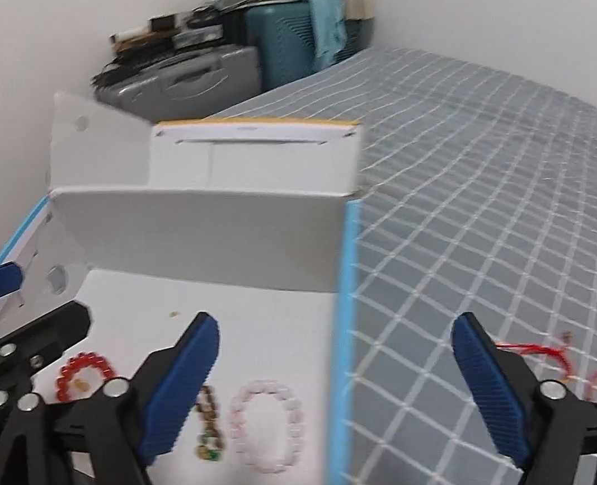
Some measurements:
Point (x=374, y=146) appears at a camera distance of 62.4 cm.
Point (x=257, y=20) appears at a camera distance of 86.3 cm.
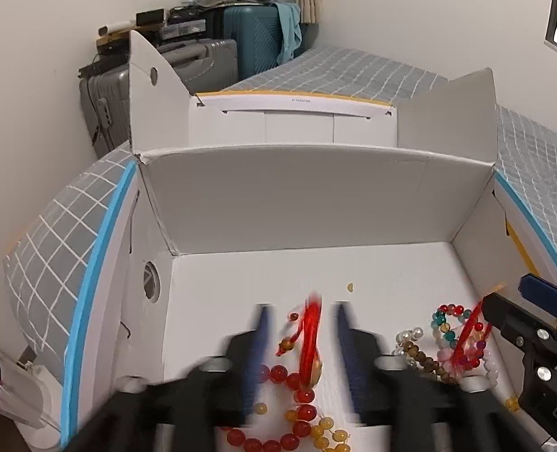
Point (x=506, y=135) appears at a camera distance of 67.0 cm.
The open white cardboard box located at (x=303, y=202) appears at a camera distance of 24.1 cm.
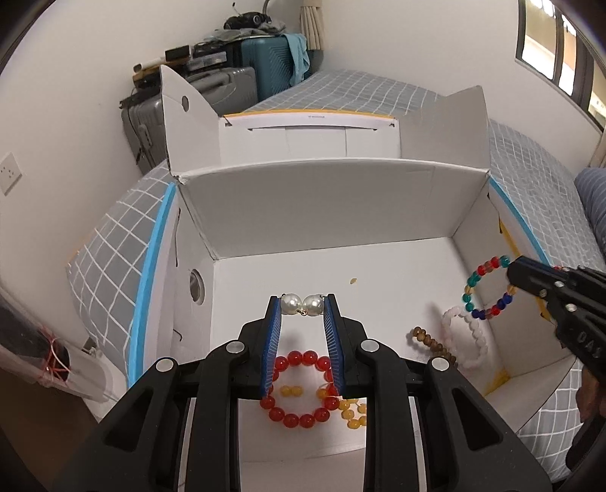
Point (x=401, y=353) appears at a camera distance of 20.1 cm.
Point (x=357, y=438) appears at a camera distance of 15.2 cm.
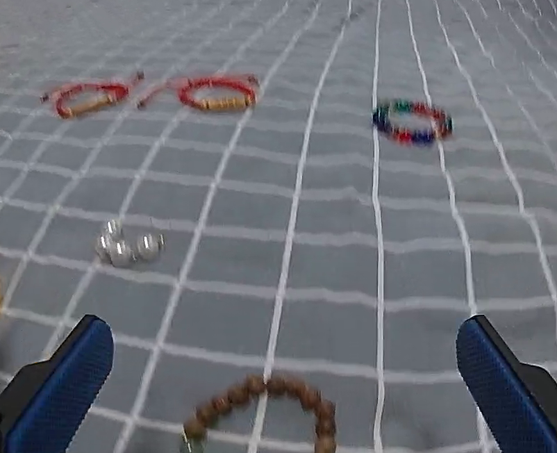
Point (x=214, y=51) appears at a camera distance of 44.7 cm.
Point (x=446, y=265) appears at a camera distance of 21.5 cm.
